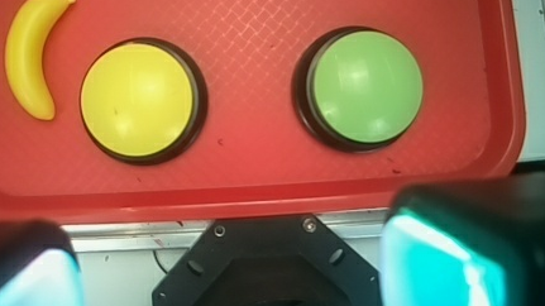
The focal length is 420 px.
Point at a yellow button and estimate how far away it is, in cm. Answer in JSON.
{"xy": [138, 91], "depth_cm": 26.0}
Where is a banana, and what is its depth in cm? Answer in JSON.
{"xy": [43, 9], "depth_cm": 27.9}
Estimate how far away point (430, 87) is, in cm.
30.0
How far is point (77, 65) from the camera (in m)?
0.293
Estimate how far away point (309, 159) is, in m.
0.292
